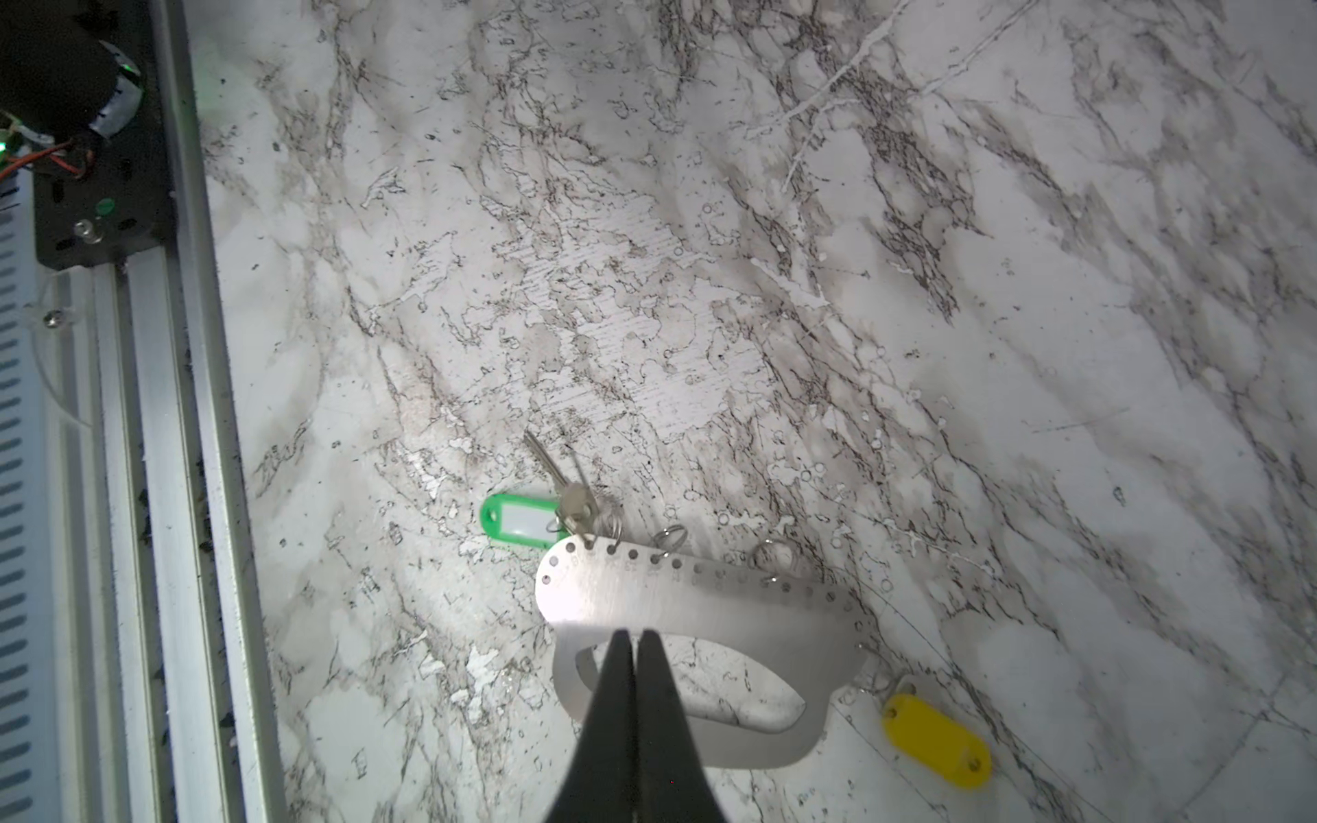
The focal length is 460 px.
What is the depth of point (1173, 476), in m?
0.232
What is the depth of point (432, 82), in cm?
29.5
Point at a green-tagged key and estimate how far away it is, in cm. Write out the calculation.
Position in the image: (518, 518)
Edges: (480, 514), (560, 526)
Size in pixels = √((560 − 480)² + (526 − 514)²) = 81 px
Real size ≈ 4.1 cm
Distance from the camera = focal length × real size ÷ size in pixels = 460 × 4.1 ÷ 81 = 23.3 cm
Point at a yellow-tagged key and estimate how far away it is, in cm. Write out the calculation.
Position in the image: (926, 732)
Edges: (922, 762), (950, 719)
Size in pixels = √((950 − 922)² + (762 − 719)²) = 51 px
Real size ≈ 2.1 cm
Distance from the camera = focal length × real size ÷ size in pixels = 460 × 2.1 ÷ 51 = 18.9 cm
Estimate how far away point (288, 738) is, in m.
0.214
